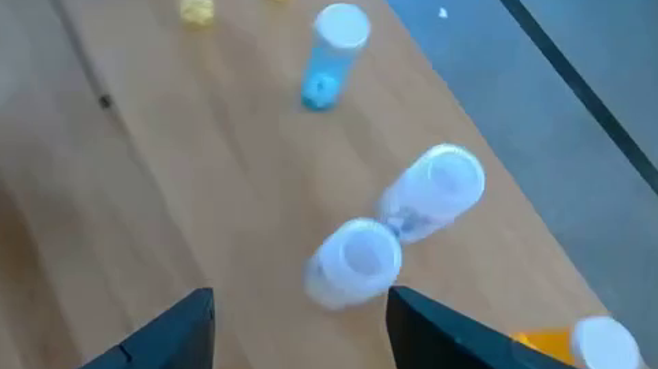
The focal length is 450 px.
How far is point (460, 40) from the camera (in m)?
1.508
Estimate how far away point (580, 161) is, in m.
1.413
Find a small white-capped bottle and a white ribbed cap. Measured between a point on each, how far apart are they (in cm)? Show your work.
Small white-capped bottle: at (438, 189), depth ≈ 19.7 cm
White ribbed cap: at (605, 349), depth ≈ 18.2 cm
Difference in the image plane ≈ 9.3 cm
Depth difference = 19.7 − 18.2 = 1.5 cm
Straight-line distance = √(difference in the image plane² + depth difference²) = √(9.3² + 1.5²) = 9.4 cm
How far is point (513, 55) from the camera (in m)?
1.516
